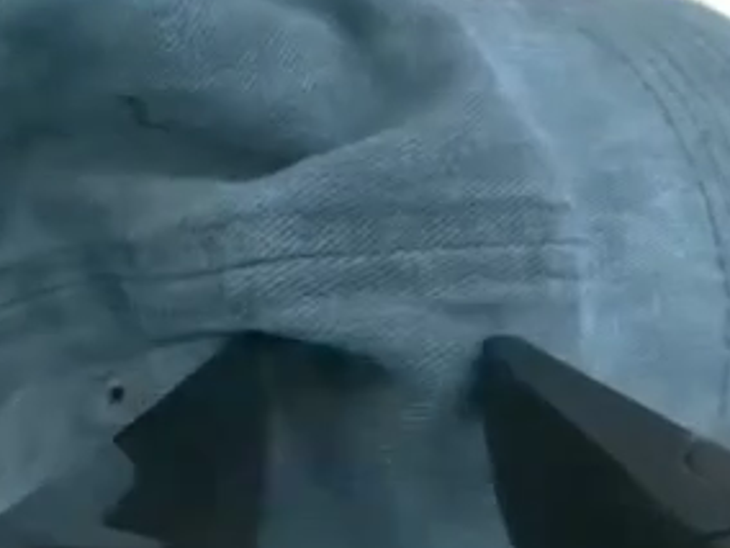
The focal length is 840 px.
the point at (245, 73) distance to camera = 10.7 cm
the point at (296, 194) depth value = 10.0 cm
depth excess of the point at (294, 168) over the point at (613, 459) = 3.0 cm
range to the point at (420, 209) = 10.4 cm
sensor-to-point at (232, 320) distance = 9.8 cm
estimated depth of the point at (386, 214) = 10.3 cm
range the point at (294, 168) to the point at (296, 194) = 0.4 cm
